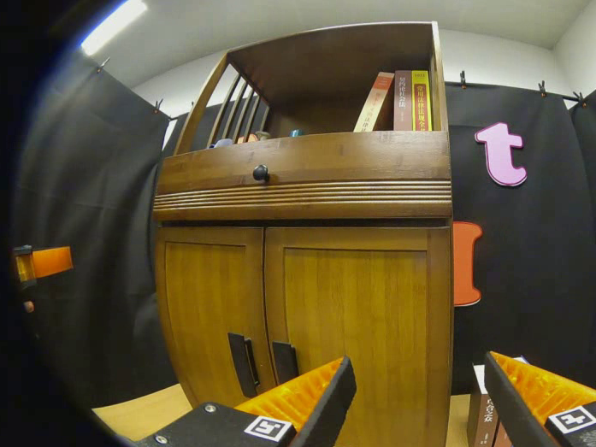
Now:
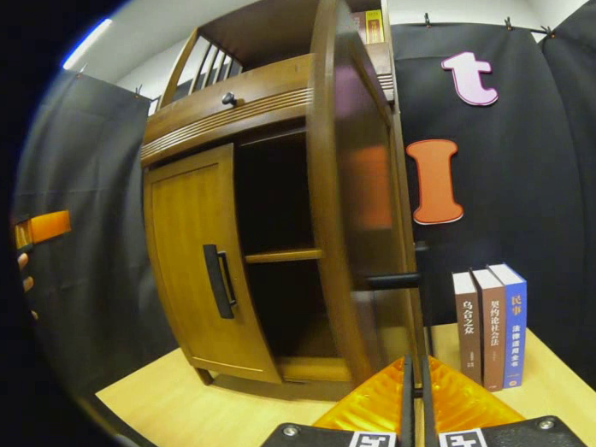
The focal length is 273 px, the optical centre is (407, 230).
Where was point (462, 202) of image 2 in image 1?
[480, 286]
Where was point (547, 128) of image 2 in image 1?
[571, 212]
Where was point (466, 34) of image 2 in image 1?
[500, 100]
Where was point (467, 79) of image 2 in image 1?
[498, 155]
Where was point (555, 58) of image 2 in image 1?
[584, 132]
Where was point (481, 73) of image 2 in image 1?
[513, 149]
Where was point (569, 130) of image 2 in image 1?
[591, 213]
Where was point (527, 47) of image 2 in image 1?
[558, 118]
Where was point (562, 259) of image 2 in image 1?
[569, 341]
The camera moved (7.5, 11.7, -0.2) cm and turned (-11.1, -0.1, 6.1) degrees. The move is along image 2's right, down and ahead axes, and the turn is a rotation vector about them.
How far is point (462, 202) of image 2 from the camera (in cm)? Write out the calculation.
In image 1: (480, 286)
Lens distortion: too large to triangulate
Depth ≈ 89.4 cm
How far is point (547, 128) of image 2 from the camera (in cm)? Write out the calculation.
In image 1: (571, 212)
Lens distortion: too large to triangulate
Depth ≈ 86.1 cm
